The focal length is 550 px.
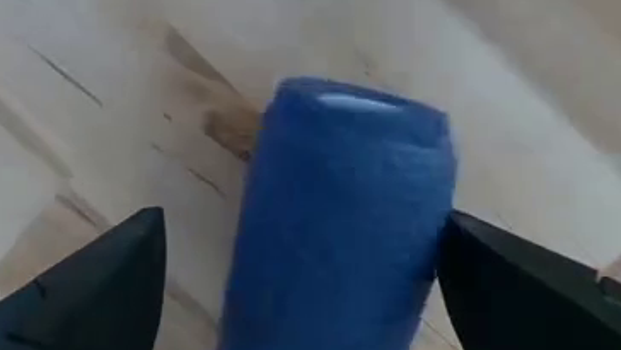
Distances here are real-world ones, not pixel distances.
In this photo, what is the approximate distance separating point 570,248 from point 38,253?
132mm

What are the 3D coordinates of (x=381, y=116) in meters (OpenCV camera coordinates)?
(0.012, -0.010, 0.094)

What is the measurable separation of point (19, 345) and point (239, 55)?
3.30 inches

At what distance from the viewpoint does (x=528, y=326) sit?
81mm

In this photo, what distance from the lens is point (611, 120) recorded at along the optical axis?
0.396ft

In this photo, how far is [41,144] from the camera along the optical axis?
0.449ft

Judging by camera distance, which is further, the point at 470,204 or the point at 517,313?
the point at 470,204

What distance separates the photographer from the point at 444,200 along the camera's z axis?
0.331 ft

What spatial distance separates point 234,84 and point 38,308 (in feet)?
0.24

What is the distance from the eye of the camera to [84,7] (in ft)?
0.41

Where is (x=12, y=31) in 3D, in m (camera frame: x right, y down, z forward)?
(-0.075, -0.036, 0.130)

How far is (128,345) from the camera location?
0.08 m

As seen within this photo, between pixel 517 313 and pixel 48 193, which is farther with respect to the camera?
pixel 48 193

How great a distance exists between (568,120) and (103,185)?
4.30 inches

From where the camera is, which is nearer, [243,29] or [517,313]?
[517,313]

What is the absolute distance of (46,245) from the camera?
14.4 cm

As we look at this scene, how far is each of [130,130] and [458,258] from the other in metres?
0.08

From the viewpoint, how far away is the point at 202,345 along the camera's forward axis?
14.6cm

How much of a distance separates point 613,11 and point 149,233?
10.0 centimetres

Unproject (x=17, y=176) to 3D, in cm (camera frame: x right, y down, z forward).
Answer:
(-7.8, 0.1, 14.0)

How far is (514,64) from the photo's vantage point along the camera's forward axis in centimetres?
12.0
